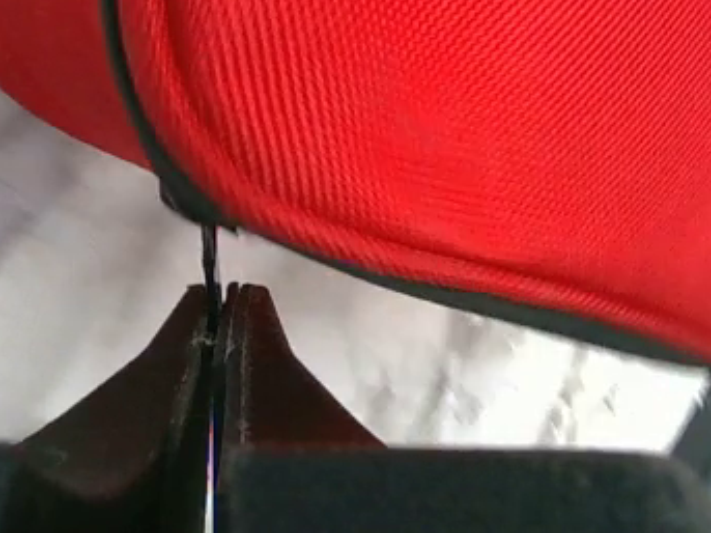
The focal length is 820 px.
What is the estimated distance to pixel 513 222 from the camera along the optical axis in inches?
4.95

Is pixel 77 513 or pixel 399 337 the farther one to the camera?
pixel 399 337

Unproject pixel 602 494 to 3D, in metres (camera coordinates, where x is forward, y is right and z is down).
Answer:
(0.036, 0.010, 0.009)

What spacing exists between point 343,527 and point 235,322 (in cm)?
9.0

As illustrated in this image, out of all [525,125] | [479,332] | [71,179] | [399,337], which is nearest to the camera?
[525,125]

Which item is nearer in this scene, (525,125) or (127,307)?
(525,125)

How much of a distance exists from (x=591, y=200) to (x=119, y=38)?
8.3cm

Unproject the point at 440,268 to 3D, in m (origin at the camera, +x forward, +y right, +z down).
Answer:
(0.118, 0.012, 0.000)

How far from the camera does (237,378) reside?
9.9cm

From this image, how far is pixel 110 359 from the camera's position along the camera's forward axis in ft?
0.652

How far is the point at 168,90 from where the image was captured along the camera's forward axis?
87 mm

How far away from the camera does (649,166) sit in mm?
145

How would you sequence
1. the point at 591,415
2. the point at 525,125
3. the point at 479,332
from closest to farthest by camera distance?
1. the point at 525,125
2. the point at 479,332
3. the point at 591,415

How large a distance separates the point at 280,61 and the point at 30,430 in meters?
0.134

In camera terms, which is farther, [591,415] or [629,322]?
[591,415]

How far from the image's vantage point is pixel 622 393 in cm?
37.5

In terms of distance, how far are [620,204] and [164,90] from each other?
3.42 inches

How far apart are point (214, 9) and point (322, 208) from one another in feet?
0.093

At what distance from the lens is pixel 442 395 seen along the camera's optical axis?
291 mm

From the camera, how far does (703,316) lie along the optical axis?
178 millimetres

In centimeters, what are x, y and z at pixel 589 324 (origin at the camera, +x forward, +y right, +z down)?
(15.1, 4.1, 1.0)

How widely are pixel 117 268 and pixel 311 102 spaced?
0.368ft

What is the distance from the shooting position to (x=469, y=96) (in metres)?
0.113
